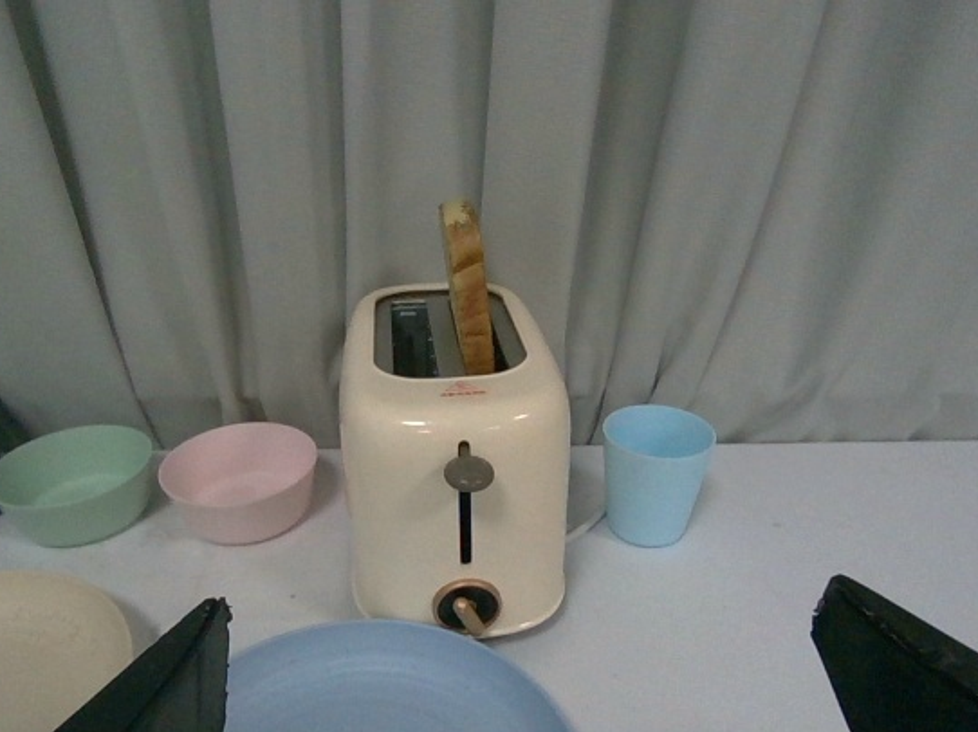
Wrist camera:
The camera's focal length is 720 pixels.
> To bring the toaster into the middle of the view after focusing on the light blue cup, should I tell the operator to pan right or left?
left
> To wedge a folded napkin into the gap between the light blue cup and the toaster, which side of the toaster should it go against, from the camera's view: left or right?
right
